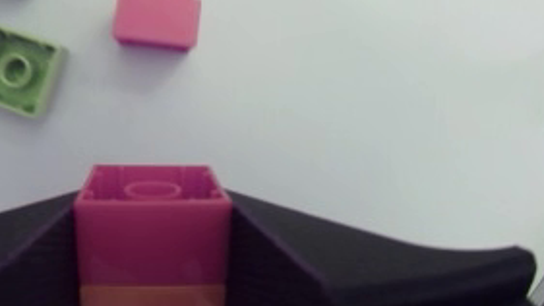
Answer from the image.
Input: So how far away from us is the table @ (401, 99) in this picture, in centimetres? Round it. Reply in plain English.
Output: The table @ (401, 99) sits 22 cm from the camera.
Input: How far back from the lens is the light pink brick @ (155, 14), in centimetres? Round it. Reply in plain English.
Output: The depth of the light pink brick @ (155, 14) is 15 cm.
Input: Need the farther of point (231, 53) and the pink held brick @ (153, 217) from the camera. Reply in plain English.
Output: Comparing how far point (231, 53) and the pink held brick @ (153, 217) are from the camera, the farther is point (231, 53).
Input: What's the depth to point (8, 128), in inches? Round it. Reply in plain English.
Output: The z-distance from the camera to point (8, 128) is 7 in.
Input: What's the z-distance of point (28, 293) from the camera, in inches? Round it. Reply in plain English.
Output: The camera is separated from point (28, 293) by 2 in.
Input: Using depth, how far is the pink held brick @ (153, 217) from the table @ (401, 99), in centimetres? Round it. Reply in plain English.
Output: The estimated distance from the table @ (401, 99) to the pink held brick @ (153, 217) is 16 cm.
